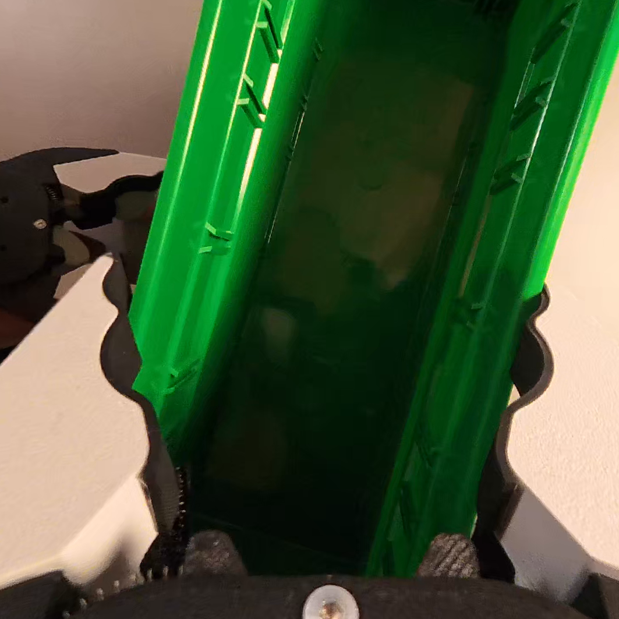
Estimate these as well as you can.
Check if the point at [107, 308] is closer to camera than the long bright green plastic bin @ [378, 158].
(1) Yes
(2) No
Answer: 1
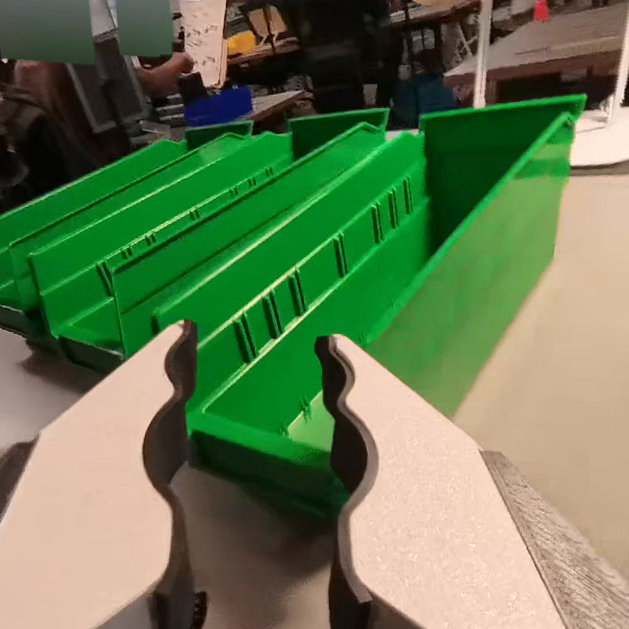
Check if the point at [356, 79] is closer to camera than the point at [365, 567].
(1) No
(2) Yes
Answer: 1
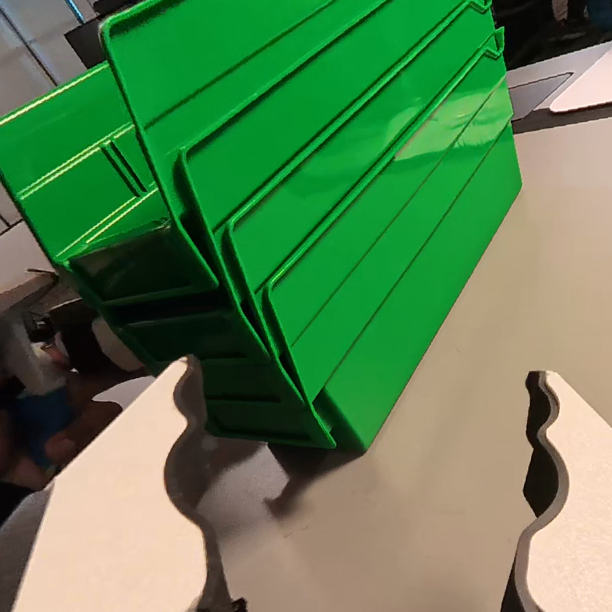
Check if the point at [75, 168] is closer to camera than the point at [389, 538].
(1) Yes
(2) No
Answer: 2
